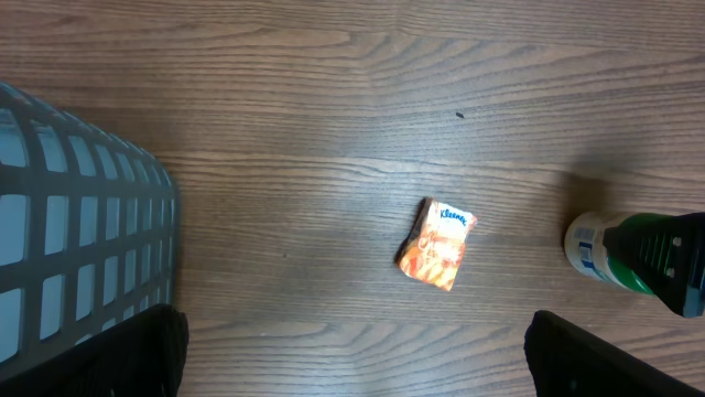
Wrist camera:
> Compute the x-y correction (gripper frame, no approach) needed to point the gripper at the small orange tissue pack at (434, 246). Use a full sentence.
In the gripper's own frame, pointing the fingers straight at the small orange tissue pack at (434, 246) calls for a shift of 7 cm right and 11 cm down.
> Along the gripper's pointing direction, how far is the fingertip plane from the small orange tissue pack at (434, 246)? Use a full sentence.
Ignoring sideways offset, the small orange tissue pack at (434, 246) is ahead of the fingertips along the tool axis by 20 cm.
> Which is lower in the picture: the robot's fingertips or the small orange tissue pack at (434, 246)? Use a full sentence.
The robot's fingertips are lower in the picture.
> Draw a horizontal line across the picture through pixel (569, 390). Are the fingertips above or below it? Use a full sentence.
In the picture, the fingertips are above pixel (569, 390).
